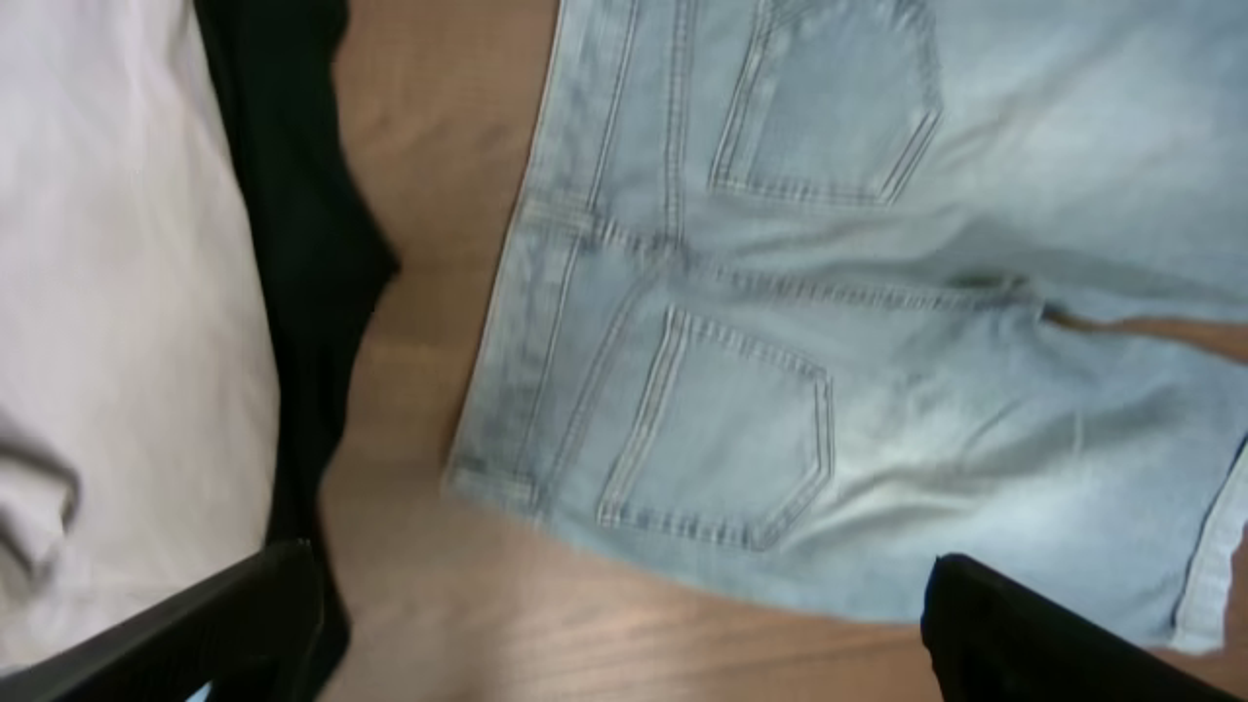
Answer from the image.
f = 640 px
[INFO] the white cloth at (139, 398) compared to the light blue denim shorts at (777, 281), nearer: The white cloth.
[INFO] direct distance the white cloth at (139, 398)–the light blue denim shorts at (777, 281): 33.6 cm.
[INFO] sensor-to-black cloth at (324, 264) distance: 32.5 cm.
